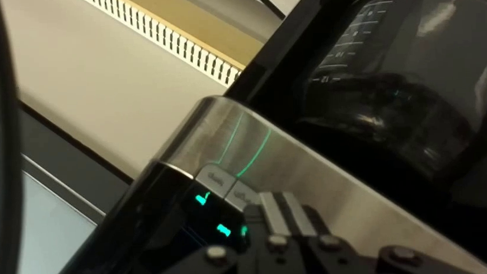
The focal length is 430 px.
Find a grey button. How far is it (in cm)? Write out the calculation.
Location: (213, 177)
Edges: (201, 169), (229, 189)
Size in pixels = sqrt((229 - 201)^2 + (189 - 169)^2) = 34 px
True size ≈ 1.6 cm
Distance from the camera = focal length * true size / size in pixels = 430 * 1.6 / 34 = 20.2 cm
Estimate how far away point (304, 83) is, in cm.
23.4
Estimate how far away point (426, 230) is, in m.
0.192
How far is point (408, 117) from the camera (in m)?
0.203
